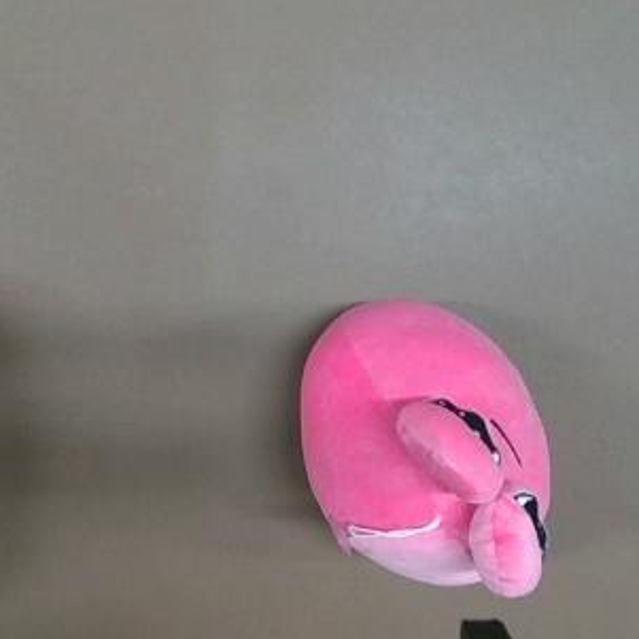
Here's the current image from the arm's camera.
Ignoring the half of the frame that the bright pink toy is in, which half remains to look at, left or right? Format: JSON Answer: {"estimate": "left"}
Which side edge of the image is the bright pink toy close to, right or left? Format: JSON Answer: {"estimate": "right"}
